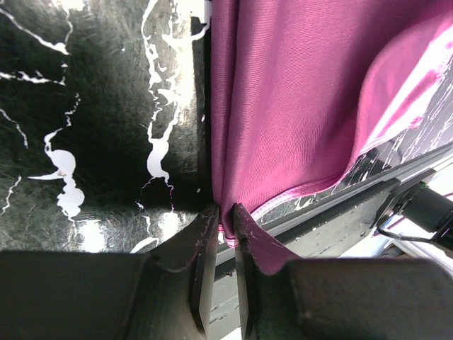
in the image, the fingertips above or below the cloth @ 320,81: below
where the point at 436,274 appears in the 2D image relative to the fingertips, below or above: below
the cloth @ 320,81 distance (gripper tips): 0.084 meters
